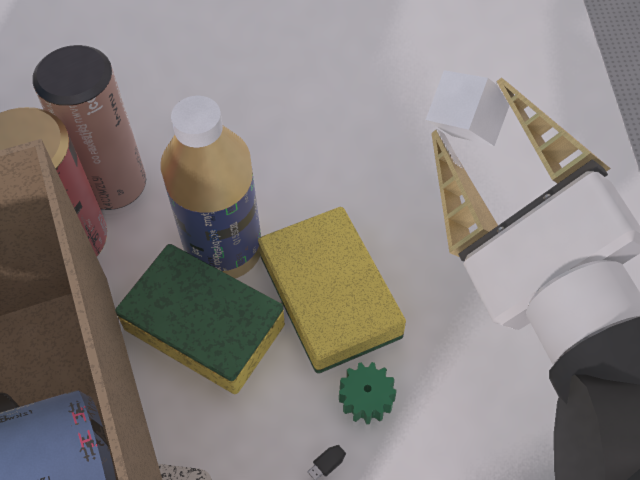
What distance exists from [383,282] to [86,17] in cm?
38.9

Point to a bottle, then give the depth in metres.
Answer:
[211,188], 0.543 metres

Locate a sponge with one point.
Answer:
[331,289]

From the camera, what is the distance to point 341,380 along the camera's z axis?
58.2cm

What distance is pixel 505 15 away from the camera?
0.779m

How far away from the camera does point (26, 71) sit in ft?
2.461

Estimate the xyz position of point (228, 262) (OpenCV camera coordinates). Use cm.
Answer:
(-6.6, 1.6, 61.9)

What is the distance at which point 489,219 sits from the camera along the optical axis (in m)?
0.544

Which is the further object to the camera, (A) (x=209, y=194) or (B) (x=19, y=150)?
(A) (x=209, y=194)

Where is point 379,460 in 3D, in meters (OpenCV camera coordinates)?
(0.040, 0.146, 0.570)

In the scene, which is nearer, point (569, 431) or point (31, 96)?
point (569, 431)

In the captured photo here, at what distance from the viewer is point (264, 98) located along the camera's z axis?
73.2cm

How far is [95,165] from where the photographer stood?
62.0cm

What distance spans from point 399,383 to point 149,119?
0.309m

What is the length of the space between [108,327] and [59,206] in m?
0.093

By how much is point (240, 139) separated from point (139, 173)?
0.132 metres

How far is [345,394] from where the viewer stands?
0.577 m

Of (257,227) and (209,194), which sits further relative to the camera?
(257,227)

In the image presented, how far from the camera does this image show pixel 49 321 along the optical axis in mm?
620
